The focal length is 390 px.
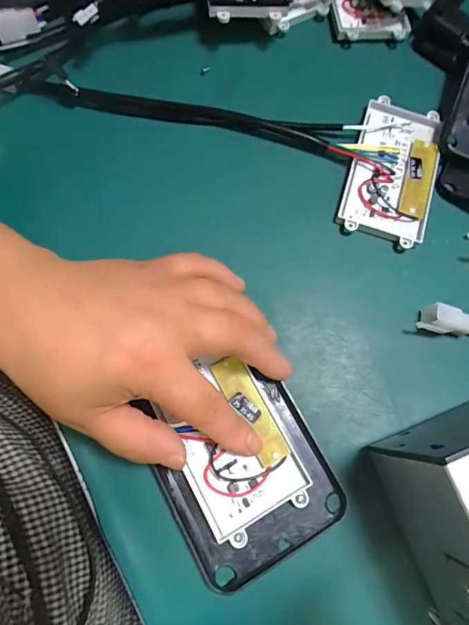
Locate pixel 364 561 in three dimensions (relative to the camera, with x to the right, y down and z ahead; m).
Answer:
(0.074, 0.142, 0.221)

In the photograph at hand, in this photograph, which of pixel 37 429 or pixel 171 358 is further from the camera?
pixel 37 429

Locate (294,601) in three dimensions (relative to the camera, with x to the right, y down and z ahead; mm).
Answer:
(33, 161, 216)

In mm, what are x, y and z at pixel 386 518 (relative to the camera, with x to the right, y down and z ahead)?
(89, 121, 227)

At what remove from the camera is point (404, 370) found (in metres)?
0.25

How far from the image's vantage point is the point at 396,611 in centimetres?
21.1

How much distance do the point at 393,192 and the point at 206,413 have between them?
204 mm

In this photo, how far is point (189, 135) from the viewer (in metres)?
0.30

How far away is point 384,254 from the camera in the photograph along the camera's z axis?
0.27 meters

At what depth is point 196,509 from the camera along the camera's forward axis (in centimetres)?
21.5

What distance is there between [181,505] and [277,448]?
62 mm

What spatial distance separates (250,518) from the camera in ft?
0.70

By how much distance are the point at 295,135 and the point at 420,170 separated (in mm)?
95

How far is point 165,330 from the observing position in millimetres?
187

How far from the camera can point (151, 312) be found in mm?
189

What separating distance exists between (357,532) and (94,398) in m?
0.17

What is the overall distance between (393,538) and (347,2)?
0.40 metres

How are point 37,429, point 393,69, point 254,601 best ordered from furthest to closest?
point 393,69, point 37,429, point 254,601

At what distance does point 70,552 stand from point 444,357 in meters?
0.27

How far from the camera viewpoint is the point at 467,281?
269 millimetres

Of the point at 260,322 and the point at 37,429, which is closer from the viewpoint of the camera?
the point at 260,322

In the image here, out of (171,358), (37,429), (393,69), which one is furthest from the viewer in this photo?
(393,69)

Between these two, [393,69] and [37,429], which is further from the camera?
[393,69]
